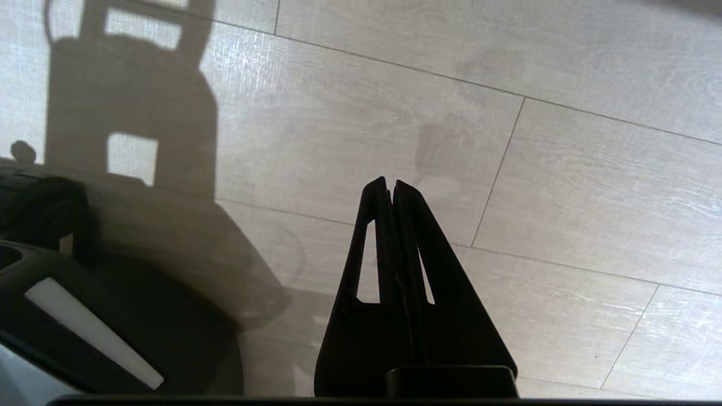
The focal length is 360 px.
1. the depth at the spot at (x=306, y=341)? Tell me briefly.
19.8 inches from the camera.
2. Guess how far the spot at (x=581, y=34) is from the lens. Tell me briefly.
15.0 inches, roughly.
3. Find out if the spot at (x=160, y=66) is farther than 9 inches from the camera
Yes
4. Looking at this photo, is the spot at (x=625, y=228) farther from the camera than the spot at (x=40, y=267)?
Yes
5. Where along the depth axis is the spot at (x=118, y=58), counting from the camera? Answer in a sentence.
The camera is 15.0 inches from the spot at (x=118, y=58).
